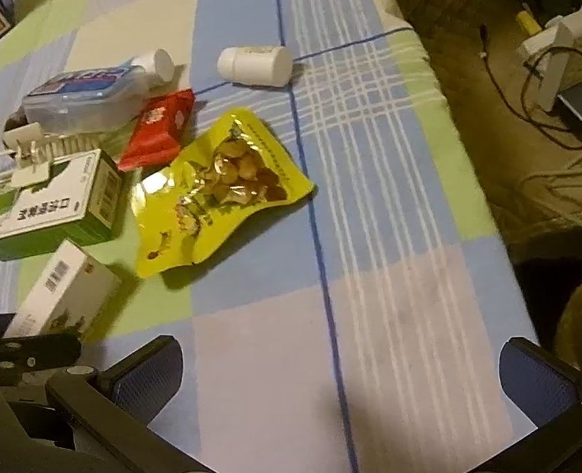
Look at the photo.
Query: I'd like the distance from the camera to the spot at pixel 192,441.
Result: 23.4cm
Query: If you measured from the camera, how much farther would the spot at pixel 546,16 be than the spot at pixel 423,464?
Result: 45.1cm
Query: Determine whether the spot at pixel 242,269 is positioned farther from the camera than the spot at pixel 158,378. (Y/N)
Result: Y
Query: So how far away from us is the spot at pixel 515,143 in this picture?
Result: 60.8cm
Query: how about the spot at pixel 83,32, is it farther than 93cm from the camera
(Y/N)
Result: N
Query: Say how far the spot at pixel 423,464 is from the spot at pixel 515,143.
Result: 52.9cm
